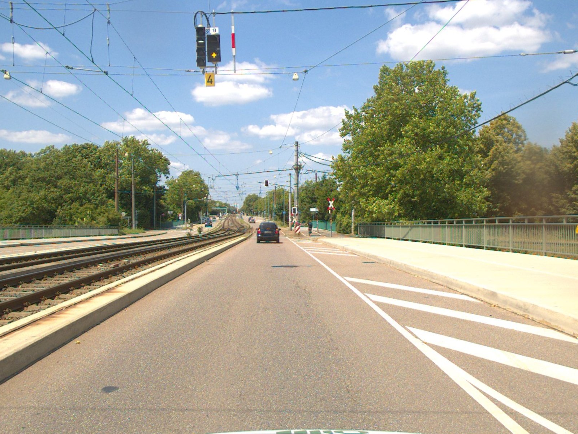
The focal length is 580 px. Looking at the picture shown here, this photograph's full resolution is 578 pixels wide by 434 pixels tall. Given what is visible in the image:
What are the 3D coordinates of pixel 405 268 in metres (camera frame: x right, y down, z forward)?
(3.59, 1.50, 17.93)

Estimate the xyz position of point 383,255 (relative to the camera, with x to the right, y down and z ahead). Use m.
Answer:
(3.48, 1.36, 21.46)

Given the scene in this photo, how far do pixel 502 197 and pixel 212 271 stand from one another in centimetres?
4937

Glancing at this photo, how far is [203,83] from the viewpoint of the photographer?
17.2 m

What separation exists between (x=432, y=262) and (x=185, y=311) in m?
9.50

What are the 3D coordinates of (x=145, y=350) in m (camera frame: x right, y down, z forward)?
(-1.65, 1.45, 6.68)

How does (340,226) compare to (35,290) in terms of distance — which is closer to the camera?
(35,290)

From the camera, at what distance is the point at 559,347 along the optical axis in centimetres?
697

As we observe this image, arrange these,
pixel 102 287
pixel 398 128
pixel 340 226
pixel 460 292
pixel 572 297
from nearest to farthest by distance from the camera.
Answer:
1. pixel 572 297
2. pixel 102 287
3. pixel 460 292
4. pixel 398 128
5. pixel 340 226

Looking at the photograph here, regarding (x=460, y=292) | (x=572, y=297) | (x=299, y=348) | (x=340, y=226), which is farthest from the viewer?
(x=340, y=226)

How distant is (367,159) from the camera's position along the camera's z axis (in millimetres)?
50938

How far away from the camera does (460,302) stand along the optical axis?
1080cm

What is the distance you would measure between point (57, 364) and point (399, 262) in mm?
14053

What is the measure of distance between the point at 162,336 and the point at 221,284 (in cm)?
601

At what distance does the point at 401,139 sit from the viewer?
4682 cm

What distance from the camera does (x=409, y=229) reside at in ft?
120

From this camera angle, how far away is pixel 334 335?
25.0ft

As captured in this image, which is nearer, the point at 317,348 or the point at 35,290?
the point at 317,348

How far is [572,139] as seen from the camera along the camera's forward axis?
175 feet

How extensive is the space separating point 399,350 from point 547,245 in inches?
533

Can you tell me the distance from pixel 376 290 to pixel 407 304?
6.82 feet

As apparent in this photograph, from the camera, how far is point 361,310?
9721 millimetres

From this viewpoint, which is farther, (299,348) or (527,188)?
(527,188)
